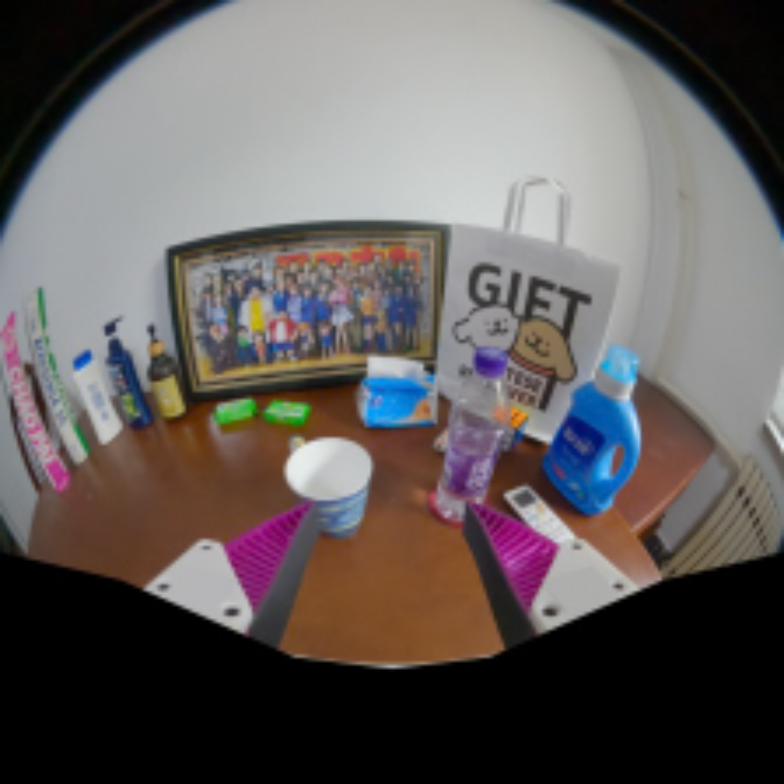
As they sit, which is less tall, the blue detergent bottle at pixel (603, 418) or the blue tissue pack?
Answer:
The blue tissue pack.
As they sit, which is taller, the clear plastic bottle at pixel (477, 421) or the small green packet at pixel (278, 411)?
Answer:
The clear plastic bottle.
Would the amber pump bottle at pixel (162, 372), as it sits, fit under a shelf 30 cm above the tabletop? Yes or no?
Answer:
Yes.
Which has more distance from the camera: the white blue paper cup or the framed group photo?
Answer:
The framed group photo.
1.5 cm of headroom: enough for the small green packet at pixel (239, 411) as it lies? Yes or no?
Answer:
No.
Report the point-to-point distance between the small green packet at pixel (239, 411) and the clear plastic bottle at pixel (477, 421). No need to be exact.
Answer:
46 cm.
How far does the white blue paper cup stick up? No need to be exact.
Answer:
11 cm.
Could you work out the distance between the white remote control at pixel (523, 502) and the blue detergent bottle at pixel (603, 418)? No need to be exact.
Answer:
16 cm.
